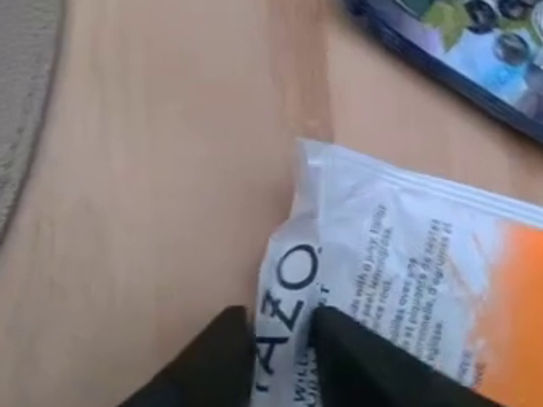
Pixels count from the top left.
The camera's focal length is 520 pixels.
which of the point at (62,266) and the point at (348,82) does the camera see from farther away point at (348,82)
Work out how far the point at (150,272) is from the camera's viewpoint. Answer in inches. 4.2
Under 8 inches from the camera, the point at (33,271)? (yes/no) Yes
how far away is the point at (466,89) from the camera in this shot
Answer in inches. 5.3
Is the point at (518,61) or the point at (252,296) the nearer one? point at (252,296)
